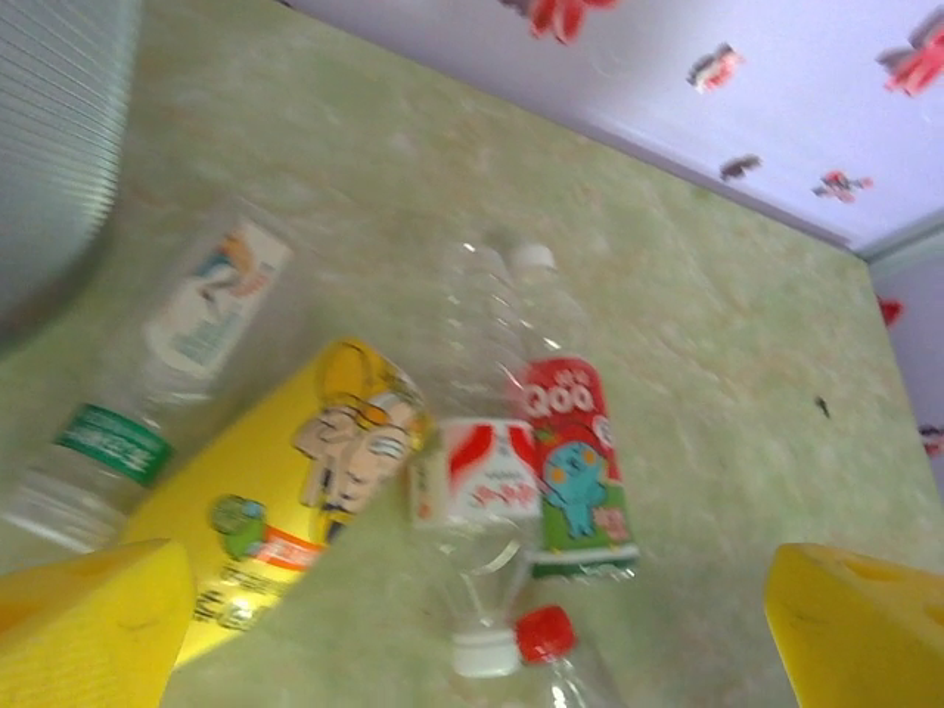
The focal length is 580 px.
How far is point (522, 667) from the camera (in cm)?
32.5
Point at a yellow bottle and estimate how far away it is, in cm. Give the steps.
Location: (263, 500)
Edge pixels: (218, 438), (320, 550)
Size in the image = √((320 - 218)² + (550 - 438)²) = 151 px
Actual size ≈ 6.4 cm
Depth = focal length × actual size / size in the image = 580 × 6.4 / 151 = 24.6 cm
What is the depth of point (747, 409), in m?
0.51
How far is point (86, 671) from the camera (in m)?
0.07
